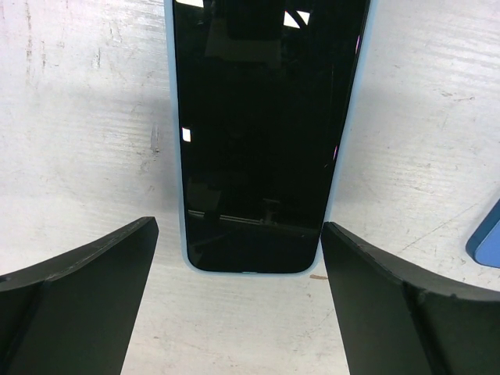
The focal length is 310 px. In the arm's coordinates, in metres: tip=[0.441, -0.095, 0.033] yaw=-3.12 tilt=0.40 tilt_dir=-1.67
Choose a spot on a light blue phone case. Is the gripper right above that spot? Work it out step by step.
Light blue phone case: pixel (363, 58)
Spot straight below the gripper: (237, 216)
Error right in the picture ≈ 0.054 m
Error up in the picture ≈ 0.075 m
Picture right, in the arm's axes = (cos(yaw), sin(yaw)) = (cos(-3.12), sin(-3.12)) = (-1.000, -0.022)
Picture up, in the arm's axes = (-sin(yaw), cos(yaw)) = (0.022, -1.000)
Move = error right · picture right + error up · picture up = 0.054 · (-1.000, -0.022) + 0.075 · (0.022, -1.000) = (-0.052, -0.076) m
Goal = tip + move = (0.441, -0.095) + (-0.052, -0.076) = (0.389, -0.171) m
Distance to move = √((-0.052)² + (-0.076)²) = 0.092 m
Lined up (within 0.02 m)? 0.092 ≥ 0.02, so no
